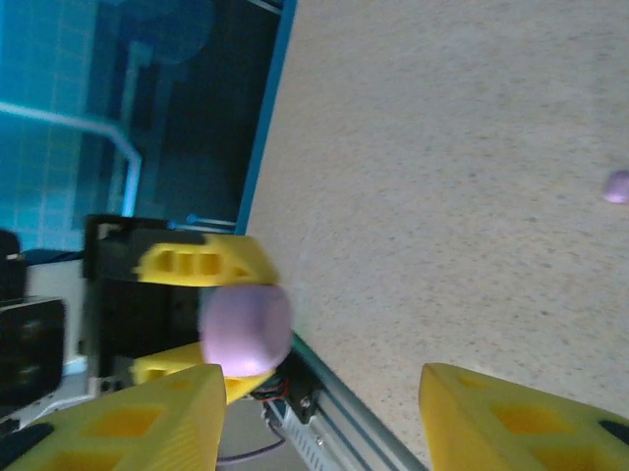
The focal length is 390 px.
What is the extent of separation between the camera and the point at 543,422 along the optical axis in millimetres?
67

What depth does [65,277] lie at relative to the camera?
188 millimetres

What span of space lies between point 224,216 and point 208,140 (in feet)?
0.522

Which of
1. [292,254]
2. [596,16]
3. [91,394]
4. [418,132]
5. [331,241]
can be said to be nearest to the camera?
[91,394]

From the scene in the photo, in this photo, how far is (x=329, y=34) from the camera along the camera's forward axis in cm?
58.1

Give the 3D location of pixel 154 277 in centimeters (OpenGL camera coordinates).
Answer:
(-7.6, -1.8, -18.1)

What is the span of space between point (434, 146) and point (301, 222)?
0.843ft

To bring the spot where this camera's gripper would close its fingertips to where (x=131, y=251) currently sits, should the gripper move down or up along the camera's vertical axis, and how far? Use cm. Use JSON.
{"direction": "up", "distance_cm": 2.9}

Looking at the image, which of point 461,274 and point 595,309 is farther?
point 461,274

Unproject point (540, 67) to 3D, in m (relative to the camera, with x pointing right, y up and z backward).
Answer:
(0.186, 0.143, -0.315)

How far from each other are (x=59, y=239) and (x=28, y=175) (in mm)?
118

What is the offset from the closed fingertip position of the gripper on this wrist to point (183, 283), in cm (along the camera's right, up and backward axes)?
(-6.3, 1.4, -8.7)

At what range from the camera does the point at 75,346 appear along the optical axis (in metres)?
0.194

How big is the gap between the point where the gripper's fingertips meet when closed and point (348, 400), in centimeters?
41.3

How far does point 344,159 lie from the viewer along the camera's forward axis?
524 millimetres

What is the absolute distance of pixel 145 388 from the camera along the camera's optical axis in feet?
0.250

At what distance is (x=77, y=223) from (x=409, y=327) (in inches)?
23.71

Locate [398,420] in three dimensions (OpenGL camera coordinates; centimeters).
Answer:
(8.7, -19.1, -40.3)

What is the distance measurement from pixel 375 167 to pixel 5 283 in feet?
1.277

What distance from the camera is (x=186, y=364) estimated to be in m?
0.180

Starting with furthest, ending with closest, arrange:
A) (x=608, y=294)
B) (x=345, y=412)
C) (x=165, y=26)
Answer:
1. (x=165, y=26)
2. (x=345, y=412)
3. (x=608, y=294)

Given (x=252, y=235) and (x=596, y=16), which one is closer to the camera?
(x=596, y=16)

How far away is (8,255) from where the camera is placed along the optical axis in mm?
158

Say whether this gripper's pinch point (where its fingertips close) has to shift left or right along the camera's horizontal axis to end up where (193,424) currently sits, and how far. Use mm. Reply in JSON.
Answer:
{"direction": "left", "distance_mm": 24}

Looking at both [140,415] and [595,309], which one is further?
[595,309]

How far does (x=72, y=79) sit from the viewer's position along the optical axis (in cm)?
61.1

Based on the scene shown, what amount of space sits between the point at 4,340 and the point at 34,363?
0.019 meters
